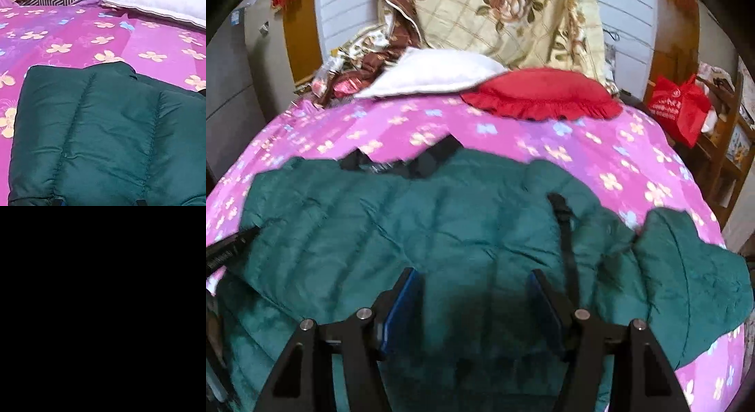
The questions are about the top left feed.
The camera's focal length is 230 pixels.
From the viewpoint of this photo, the dark green quilted jacket seen at (175, 166) is 11.6 cm away.
The nearer to the camera, of the white pillow seen at (186, 5) and the spot at pixel (98, 57), is the spot at pixel (98, 57).
The estimated depth of the spot at pixel (44, 77) from the camera is 16.3 cm.
From the lens, the spot at pixel (112, 198) is about 10.4 cm away.
The distance from the camera to the spot at pixel (107, 42) is 37.5 cm.
The spot at pixel (13, 2) has a depth from the camera of 68.9 cm.
